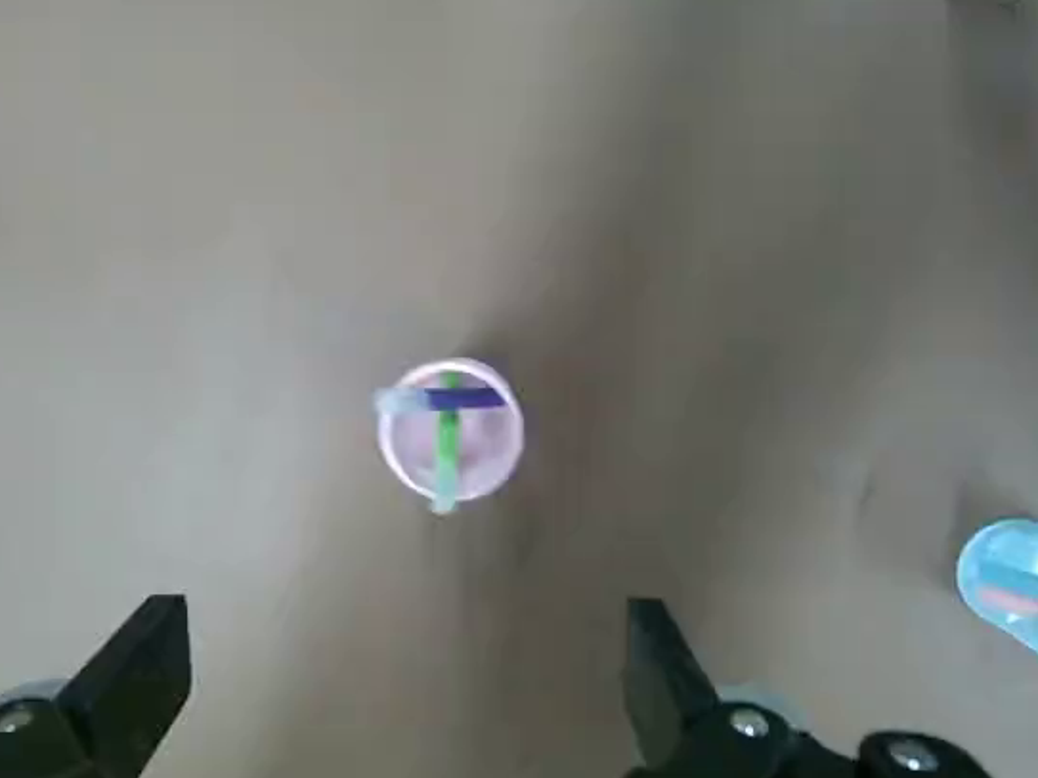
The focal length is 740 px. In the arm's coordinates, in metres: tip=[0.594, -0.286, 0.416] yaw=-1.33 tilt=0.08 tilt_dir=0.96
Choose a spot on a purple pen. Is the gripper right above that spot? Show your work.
Purple pen: pixel (463, 400)
Spot straight below the gripper: (475, 403)
Error right in the image ≈ -0.008 m
Error up in the image ≈ 0.003 m
Image right, in the arm's axes = (cos(yaw), sin(yaw)) = (cos(-1.33), sin(-1.33)) = (0.238, -0.971)
Image up, in the arm's axes = (-sin(yaw), cos(yaw)) = (0.971, 0.238)
Move = error right × image right + error up × image up = -0.008 × (0.238, -0.971) + 0.003 × (0.971, 0.238) = (0.001, 0.008) m
New position = tip + move = (0.594, -0.286) + (0.001, 0.008) = (0.595, -0.278) m
Length of the move = √(0.001² + 0.008²) = 0.008 m
Lined up (within 0.02 m)? 0.008 < 0.02, so yes
